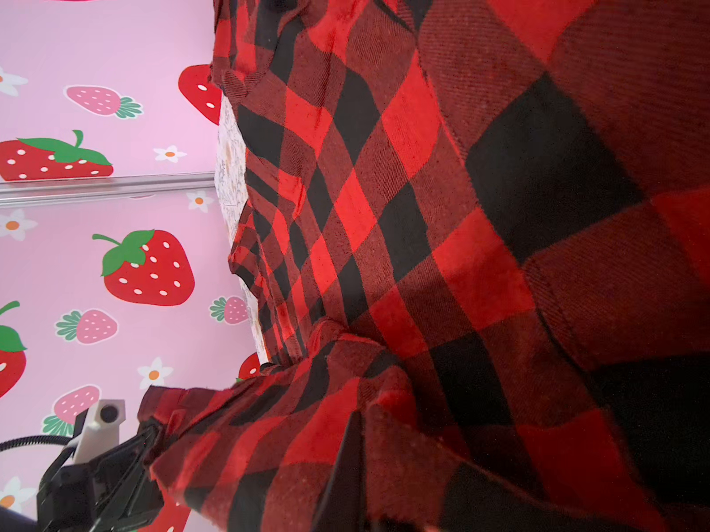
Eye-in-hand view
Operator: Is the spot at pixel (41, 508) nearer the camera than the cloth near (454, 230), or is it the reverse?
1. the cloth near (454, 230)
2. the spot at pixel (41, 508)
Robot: 1.
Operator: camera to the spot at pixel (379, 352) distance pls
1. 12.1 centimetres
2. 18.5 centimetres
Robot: 2.
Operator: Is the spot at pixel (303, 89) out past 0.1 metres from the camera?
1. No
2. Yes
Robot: 2.
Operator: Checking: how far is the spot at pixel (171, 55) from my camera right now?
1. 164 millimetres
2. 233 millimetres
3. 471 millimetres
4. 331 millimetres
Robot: 3.
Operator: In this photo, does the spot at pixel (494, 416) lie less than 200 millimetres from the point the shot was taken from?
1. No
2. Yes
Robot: 2.
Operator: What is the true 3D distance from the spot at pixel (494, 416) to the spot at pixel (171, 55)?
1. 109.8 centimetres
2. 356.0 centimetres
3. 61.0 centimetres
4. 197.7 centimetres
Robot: 3.
